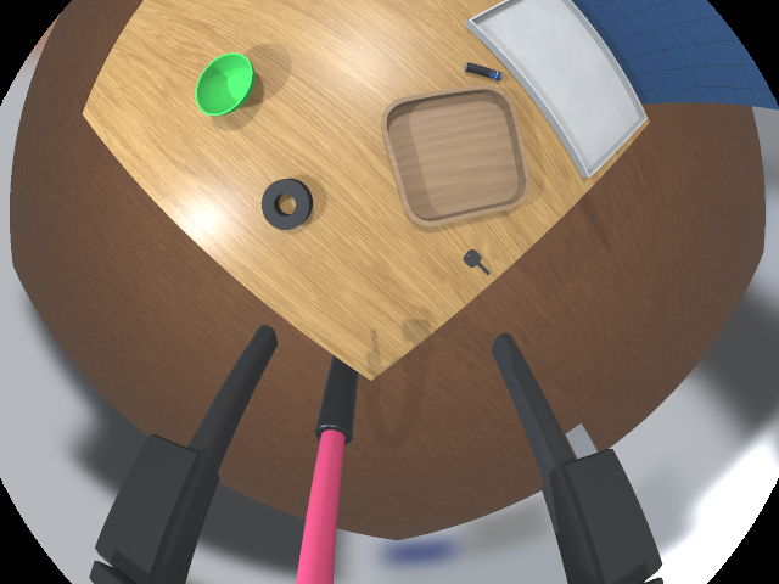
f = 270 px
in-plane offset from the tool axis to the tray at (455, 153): Right 9cm / up 8cm.
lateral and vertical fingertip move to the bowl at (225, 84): Left 24cm / up 21cm.
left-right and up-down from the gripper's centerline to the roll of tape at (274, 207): Left 16cm / up 1cm.
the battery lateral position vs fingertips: Right 12cm.
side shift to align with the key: Right 13cm.
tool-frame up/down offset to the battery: Up 20cm.
